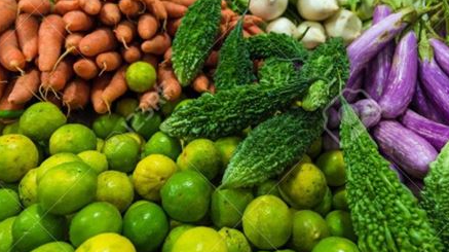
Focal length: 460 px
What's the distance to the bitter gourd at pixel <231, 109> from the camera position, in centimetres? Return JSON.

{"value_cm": 52.0}

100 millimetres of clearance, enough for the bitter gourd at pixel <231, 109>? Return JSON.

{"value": true}

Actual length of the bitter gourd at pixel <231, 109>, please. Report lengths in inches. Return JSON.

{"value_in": 6.7}

